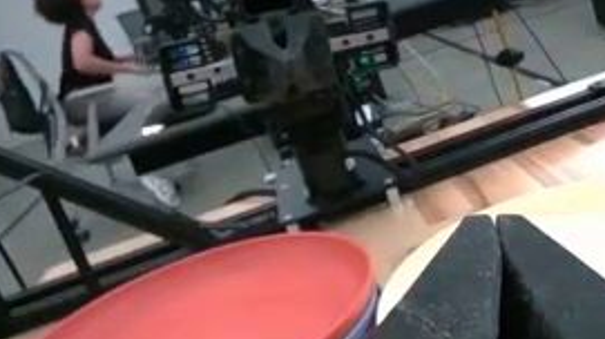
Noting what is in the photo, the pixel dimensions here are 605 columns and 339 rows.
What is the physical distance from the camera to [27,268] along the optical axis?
84.3cm

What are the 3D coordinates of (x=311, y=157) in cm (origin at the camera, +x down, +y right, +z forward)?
(-1.3, 1.2, 75.2)

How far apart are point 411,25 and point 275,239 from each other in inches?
30.12

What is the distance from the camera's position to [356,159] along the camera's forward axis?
2.584ft

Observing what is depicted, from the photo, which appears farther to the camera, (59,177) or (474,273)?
(59,177)

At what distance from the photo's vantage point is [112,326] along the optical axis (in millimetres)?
452

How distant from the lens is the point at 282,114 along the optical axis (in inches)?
28.53

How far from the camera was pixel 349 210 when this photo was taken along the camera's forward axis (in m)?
0.748

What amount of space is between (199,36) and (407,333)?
1.806 ft

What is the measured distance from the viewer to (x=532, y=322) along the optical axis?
0.079m

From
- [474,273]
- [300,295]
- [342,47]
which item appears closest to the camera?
[474,273]

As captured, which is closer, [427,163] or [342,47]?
[342,47]

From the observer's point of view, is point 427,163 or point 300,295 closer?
point 300,295

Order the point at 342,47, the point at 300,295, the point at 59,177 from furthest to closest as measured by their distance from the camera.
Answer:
the point at 59,177
the point at 342,47
the point at 300,295

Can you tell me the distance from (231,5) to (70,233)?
0.712ft

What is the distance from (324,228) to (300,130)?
10.1 centimetres

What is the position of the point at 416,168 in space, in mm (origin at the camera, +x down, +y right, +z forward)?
(-1, 122, 764)

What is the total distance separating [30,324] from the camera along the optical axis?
77.5 centimetres

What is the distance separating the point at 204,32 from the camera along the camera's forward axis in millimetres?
621

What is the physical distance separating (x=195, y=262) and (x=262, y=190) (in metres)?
0.393

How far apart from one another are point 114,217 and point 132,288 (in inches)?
10.82

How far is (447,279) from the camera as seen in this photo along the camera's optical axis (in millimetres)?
82

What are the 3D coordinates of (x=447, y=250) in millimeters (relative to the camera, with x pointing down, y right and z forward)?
(10, 19, 91)
